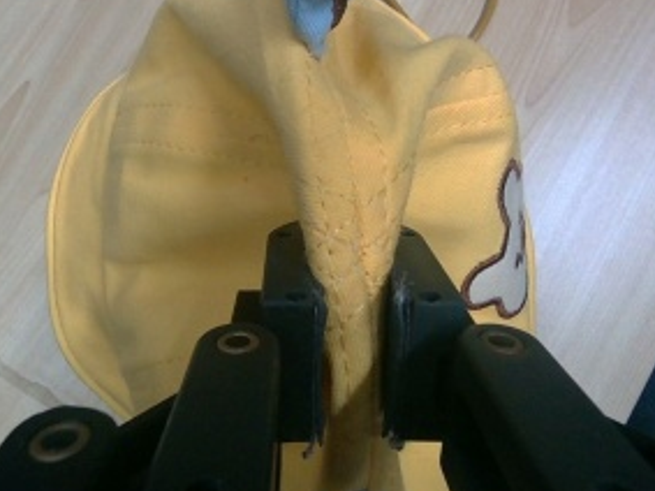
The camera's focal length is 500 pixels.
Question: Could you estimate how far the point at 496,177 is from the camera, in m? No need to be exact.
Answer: 0.15 m

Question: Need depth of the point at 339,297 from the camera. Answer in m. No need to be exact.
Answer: 0.09 m

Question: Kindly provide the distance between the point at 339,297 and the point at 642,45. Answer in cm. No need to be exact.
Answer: 32 cm

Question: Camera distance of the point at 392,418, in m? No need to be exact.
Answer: 0.08 m

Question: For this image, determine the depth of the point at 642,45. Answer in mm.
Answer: 311 mm

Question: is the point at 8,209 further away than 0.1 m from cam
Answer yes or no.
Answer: Yes

